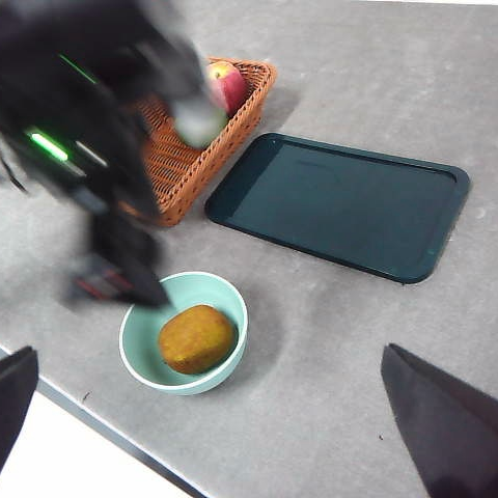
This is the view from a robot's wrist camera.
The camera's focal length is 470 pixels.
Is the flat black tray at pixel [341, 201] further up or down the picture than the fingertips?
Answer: up
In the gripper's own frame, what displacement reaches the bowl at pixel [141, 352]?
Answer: left by 6.5 centimetres, then down by 18.0 centimetres, then forward by 27.3 centimetres
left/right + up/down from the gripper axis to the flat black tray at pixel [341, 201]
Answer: right by 15.0 centimetres, then down by 7.2 centimetres
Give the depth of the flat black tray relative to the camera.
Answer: 53.3 centimetres
